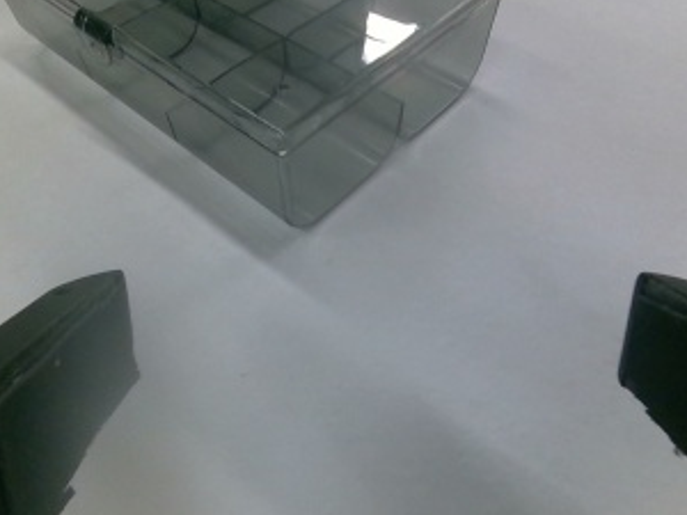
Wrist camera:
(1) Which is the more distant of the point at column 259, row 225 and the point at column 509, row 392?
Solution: point at column 259, row 225
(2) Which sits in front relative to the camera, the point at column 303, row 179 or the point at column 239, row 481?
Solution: point at column 239, row 481
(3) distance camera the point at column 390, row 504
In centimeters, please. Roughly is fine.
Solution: 13
